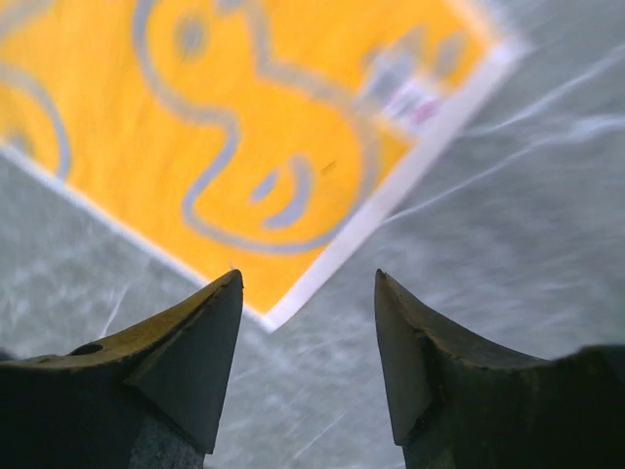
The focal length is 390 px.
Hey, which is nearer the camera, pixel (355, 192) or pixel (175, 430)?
Pixel (175, 430) is closer.
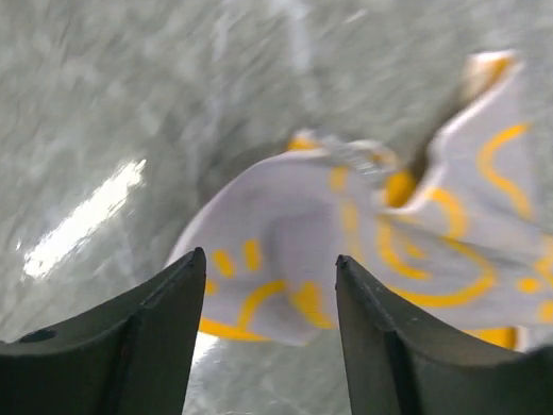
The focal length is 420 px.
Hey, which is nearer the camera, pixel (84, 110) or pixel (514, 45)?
Pixel (84, 110) is closer.
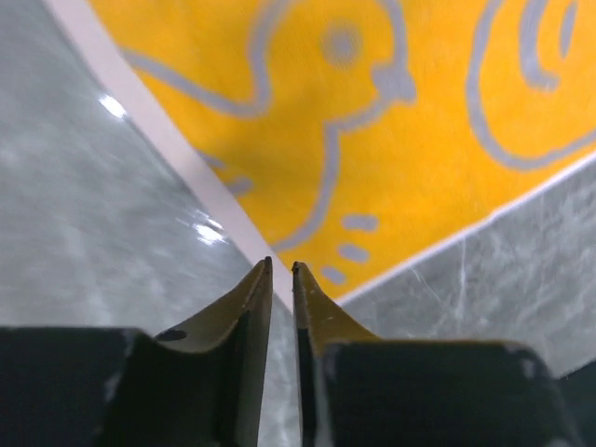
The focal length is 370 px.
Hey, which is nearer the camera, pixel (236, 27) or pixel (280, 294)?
Pixel (236, 27) is closer.
